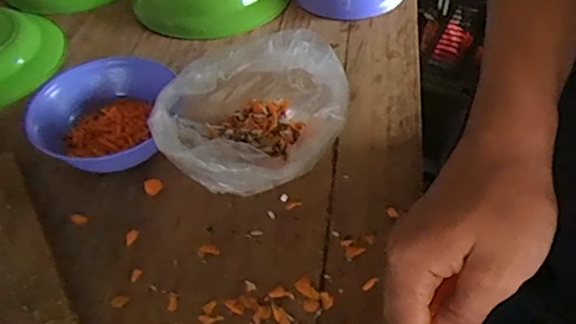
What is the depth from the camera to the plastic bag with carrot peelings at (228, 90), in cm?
50.3
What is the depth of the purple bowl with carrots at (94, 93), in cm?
55.0
